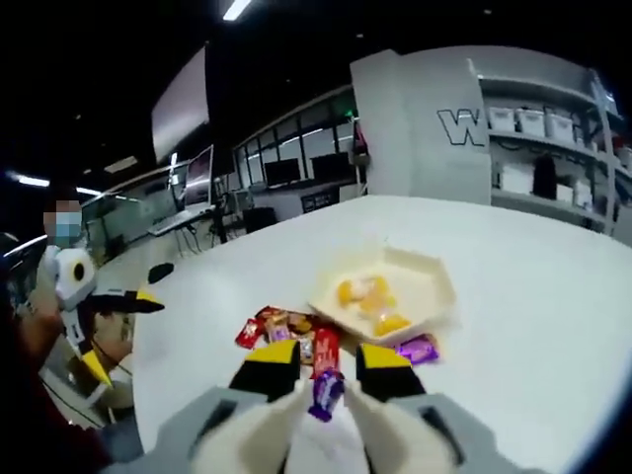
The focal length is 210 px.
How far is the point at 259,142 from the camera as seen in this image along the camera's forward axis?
454.4cm

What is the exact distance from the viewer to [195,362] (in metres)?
0.201

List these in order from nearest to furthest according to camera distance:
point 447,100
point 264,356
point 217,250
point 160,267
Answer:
1. point 264,356
2. point 160,267
3. point 217,250
4. point 447,100

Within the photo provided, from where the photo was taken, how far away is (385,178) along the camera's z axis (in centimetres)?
243.1

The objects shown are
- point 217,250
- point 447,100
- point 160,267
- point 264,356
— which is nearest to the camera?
point 264,356

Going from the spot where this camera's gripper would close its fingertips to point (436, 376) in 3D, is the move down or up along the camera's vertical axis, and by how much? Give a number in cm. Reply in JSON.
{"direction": "down", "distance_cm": 7.2}

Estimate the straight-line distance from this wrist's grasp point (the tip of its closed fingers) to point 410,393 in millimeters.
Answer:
74

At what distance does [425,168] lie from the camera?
0.949m

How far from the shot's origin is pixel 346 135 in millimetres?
3195

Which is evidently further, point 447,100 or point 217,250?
point 447,100

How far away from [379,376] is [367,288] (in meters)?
0.216

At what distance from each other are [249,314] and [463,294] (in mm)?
333

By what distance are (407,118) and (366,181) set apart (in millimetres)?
1008

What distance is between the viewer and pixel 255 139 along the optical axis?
4.560 meters

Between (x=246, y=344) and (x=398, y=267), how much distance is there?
27.4 cm

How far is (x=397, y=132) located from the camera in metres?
2.109

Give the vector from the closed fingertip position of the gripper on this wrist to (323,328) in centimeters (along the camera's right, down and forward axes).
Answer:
(-1.4, 4.0, 10.9)

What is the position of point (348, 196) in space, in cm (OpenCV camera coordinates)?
(28.4, -67.2, 256.2)

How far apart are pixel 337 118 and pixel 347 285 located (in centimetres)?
369.1

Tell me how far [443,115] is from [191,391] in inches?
111.67

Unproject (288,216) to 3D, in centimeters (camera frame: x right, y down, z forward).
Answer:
(-43.9, -38.3, 242.4)

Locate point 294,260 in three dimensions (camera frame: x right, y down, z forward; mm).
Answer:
(-70, 26, 469)

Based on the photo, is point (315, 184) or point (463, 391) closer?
point (463, 391)

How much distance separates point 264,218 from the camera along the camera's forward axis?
259.7cm

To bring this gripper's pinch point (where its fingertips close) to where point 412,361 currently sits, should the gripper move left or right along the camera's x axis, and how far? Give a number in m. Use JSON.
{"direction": "right", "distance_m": 0.076}

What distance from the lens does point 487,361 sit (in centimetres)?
14.6
